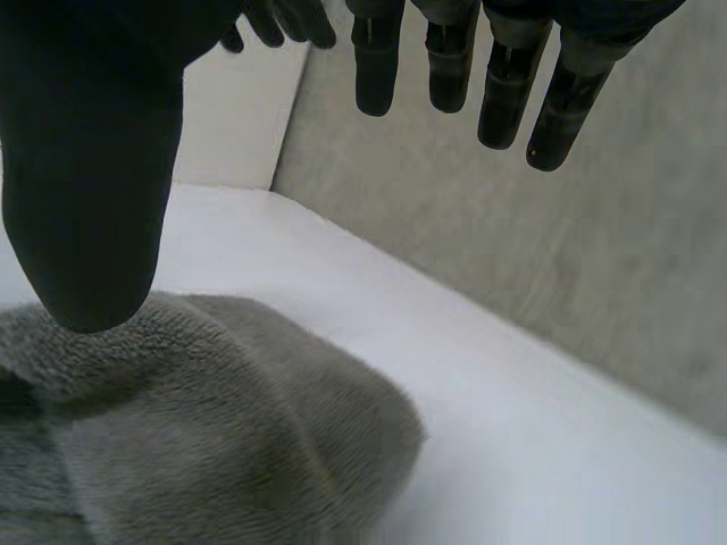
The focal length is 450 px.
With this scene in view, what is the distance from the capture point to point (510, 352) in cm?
57.2

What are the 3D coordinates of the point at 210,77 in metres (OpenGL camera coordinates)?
(-0.256, 0.329, -0.765)

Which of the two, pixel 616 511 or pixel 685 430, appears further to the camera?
pixel 685 430

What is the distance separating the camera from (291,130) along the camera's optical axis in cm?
91.9

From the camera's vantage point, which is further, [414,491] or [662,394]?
[662,394]

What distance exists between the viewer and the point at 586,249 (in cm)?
59.6

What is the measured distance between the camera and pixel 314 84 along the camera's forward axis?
874 mm

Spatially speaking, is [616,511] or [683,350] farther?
[683,350]

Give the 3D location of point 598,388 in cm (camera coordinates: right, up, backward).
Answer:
(29.6, -14.9, -55.2)

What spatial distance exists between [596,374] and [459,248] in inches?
10.31

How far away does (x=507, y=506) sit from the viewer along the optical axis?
32.3 cm

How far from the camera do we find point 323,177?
0.88 meters

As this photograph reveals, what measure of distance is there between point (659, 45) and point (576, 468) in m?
0.50

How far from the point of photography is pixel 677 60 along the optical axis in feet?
1.72

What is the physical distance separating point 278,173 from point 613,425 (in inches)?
29.39

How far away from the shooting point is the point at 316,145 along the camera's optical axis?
0.88 m

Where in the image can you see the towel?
(203, 427)

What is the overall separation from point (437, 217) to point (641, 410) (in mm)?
384
